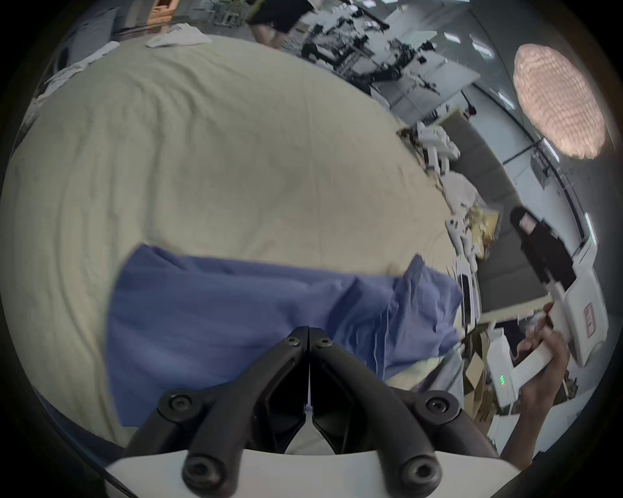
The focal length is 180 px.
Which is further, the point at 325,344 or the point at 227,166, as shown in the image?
the point at 227,166

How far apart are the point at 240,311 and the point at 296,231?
98 millimetres

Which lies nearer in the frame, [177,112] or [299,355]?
[299,355]

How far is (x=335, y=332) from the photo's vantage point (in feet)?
0.528

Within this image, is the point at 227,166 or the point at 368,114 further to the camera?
the point at 368,114

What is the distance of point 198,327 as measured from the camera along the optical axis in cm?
11.1

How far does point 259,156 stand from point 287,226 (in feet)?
0.321

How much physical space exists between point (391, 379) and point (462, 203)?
31.13 inches

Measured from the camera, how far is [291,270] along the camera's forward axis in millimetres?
163

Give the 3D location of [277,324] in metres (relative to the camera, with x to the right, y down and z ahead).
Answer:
(-0.028, 0.061, 0.141)

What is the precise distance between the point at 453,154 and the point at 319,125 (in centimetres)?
81.4

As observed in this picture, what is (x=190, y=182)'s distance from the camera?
0.145m

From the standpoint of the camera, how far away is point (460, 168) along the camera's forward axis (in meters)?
0.703

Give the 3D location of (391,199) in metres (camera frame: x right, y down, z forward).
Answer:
(0.158, -0.099, 0.334)

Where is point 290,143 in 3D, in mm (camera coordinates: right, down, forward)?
(-31, -153, 236)

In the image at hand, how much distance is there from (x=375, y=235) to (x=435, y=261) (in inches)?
8.72

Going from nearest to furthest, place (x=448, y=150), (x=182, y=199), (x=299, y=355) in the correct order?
(x=299, y=355) → (x=182, y=199) → (x=448, y=150)

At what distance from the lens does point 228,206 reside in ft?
0.523

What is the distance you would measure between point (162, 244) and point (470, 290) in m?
0.735

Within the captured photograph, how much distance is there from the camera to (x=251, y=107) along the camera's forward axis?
0.737ft

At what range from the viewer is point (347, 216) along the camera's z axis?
24.2cm

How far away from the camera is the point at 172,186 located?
0.133 meters

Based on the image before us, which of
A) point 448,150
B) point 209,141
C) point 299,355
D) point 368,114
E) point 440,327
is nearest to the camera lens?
point 299,355
